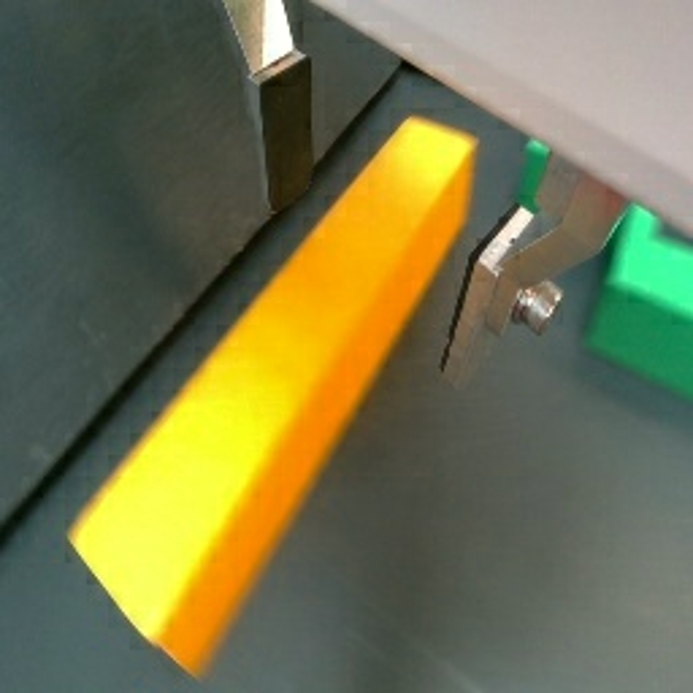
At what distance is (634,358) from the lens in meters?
0.173

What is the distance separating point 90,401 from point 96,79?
105mm

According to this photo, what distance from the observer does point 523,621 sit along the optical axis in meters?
0.134

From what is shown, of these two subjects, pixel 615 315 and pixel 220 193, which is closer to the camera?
pixel 615 315

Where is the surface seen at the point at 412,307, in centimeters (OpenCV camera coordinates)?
(3.5, -1.5, 20.2)

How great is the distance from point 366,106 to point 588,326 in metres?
0.188

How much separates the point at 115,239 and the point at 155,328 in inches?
1.32

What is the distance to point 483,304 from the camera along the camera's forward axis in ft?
0.382

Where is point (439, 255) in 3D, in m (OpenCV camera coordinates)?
(0.050, -0.035, 0.211)

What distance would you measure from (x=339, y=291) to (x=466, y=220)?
4.20 inches

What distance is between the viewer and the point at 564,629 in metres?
0.132

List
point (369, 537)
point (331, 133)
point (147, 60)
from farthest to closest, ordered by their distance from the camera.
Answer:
point (331, 133) > point (147, 60) > point (369, 537)

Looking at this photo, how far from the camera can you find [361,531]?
0.152 meters

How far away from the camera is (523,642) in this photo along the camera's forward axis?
0.131 metres

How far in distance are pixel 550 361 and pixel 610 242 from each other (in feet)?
0.232

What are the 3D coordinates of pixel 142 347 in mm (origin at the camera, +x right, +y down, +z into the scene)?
(-87, -1, 187)

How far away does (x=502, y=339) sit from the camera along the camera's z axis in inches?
7.46

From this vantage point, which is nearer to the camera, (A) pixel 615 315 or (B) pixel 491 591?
(B) pixel 491 591

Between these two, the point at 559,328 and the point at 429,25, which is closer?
the point at 429,25

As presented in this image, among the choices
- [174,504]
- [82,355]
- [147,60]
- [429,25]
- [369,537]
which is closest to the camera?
[429,25]

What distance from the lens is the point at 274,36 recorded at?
0.122 meters

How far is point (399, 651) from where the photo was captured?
5.22 inches

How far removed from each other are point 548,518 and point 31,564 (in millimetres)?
188
